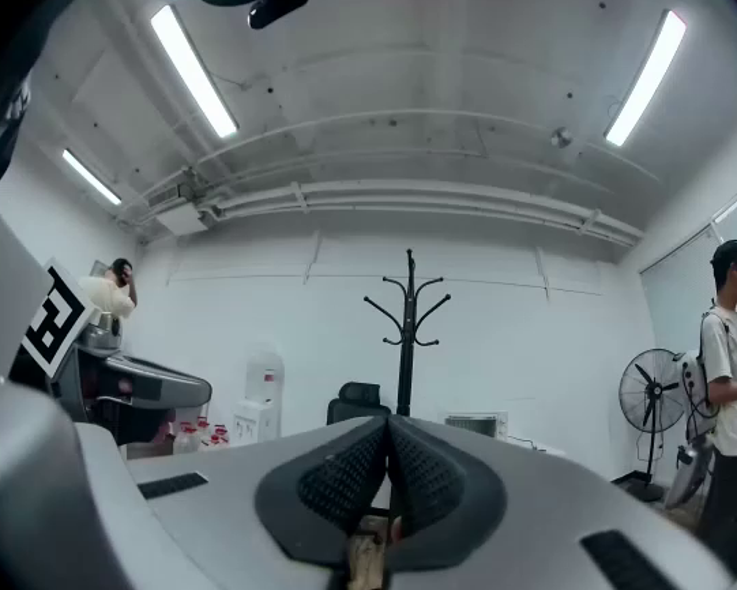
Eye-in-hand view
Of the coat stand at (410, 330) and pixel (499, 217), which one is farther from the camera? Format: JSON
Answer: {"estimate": "pixel (499, 217)"}
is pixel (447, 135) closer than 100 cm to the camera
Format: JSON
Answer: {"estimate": false}
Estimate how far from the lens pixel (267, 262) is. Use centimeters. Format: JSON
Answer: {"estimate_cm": 245.2}
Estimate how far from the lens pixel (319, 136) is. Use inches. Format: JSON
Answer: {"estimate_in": 86.4}
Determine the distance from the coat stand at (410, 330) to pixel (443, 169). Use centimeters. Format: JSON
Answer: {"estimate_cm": 237.2}
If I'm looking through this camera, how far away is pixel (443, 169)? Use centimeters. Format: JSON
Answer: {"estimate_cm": 228.8}
